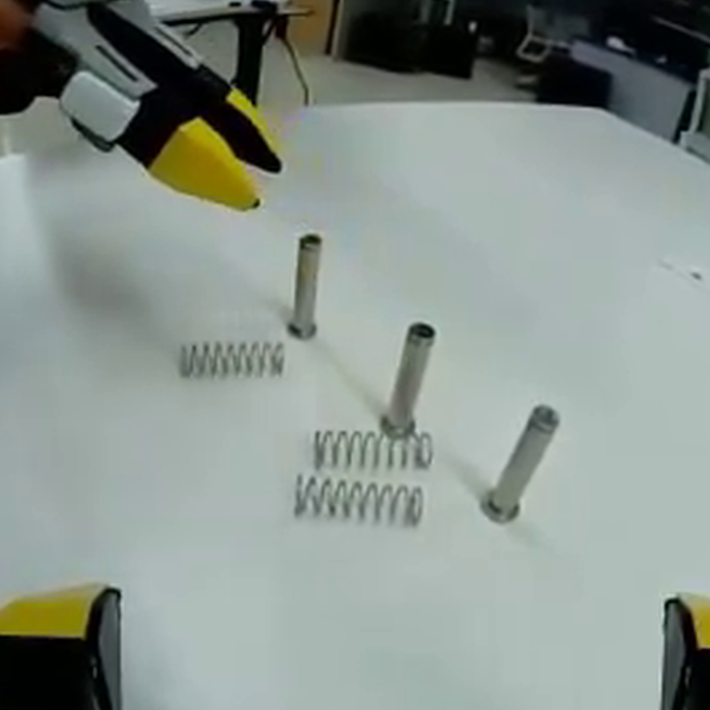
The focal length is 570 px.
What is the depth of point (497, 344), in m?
0.340
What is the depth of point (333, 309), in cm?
34.0
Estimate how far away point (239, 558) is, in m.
0.204
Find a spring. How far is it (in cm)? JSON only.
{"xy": [333, 499], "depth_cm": 23.3}
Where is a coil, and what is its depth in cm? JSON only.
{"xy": [207, 357], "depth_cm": 28.8}
